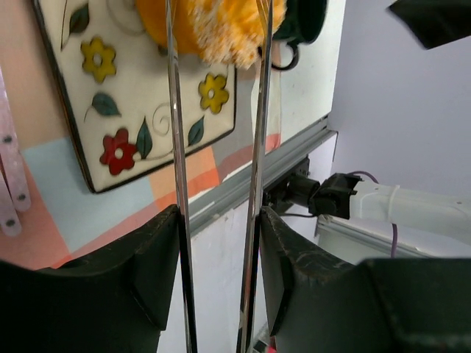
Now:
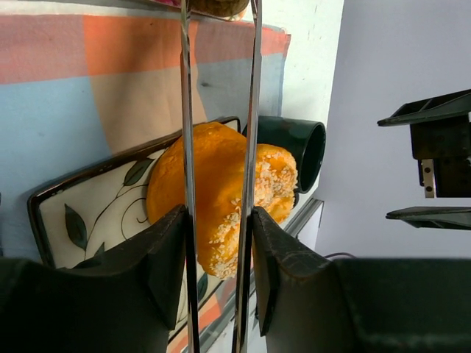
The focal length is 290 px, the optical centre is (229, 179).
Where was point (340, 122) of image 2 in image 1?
[355, 40]
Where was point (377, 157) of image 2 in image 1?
[394, 75]
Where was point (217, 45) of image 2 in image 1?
out of view
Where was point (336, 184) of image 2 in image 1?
[351, 111]
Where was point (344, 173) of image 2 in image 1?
[359, 97]
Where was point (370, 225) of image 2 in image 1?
[386, 154]
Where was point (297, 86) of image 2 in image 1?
out of view
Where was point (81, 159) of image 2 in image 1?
out of view
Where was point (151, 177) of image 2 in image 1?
out of view
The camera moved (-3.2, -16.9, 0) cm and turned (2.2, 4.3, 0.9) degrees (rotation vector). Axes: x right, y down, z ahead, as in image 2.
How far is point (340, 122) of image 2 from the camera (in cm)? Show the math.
Match in image 1: (355, 40)
Lens distortion: small
Without the rotation = (355, 40) rotated by (-2.2, -4.3, -0.9) degrees = (326, 55)
Shift in y = 55 - 122 = -67 px
Pixels from centre = 55 - 179 = -124 px
Depth = (focal length * move down - pixels from centre * move ahead) / shift = (290 * (-16.9) - (-124) * 0) / (-67) = (-4901 - 0) / (-67) = -4901 / (-67) = 73.1 cm
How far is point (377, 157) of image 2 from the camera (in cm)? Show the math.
Match in image 1: (394, 75)
Lens distortion: small
Without the rotation = (394, 75) rotated by (-2.2, -4.3, -0.9) degrees = (363, 89)
Shift in y = 89 - 157 = -68 px
Pixels from centre = 89 - 179 = -90 px
Depth = (focal length * move down - pixels from centre * move ahead) / shift = (290 * (-16.9) - (-90) * 0) / (-68) = (-4901 - 0) / (-68) = -4901 / (-68) = 72.1 cm
